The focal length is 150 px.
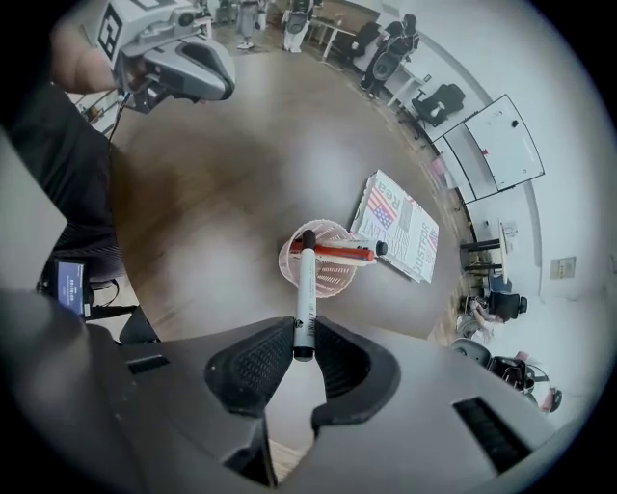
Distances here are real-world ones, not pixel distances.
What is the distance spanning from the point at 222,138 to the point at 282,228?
23.4cm

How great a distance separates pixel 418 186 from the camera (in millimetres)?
386

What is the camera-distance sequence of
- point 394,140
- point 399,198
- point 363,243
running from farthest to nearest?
1. point 394,140
2. point 399,198
3. point 363,243

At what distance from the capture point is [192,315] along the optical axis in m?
0.190

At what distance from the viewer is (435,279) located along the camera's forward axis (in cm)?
36.0

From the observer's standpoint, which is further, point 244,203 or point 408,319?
point 408,319

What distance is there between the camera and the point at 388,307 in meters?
0.295

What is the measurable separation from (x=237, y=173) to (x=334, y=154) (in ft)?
0.706

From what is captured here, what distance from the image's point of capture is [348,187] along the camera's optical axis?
0.301 meters

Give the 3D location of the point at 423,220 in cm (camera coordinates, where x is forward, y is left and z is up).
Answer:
(31.4, -30.3, 6.1)

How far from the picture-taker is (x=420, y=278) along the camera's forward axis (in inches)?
11.64

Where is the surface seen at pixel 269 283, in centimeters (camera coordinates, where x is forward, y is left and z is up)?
(23.3, 6.0, -6.4)

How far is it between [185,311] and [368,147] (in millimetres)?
554

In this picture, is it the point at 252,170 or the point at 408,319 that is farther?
the point at 408,319

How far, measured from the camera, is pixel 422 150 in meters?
1.813

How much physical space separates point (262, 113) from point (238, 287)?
385mm

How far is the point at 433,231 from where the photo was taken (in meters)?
0.322

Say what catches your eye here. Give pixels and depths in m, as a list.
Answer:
- red pen [340,254]: 0.153 m
- white marker [305,288]: 0.124 m
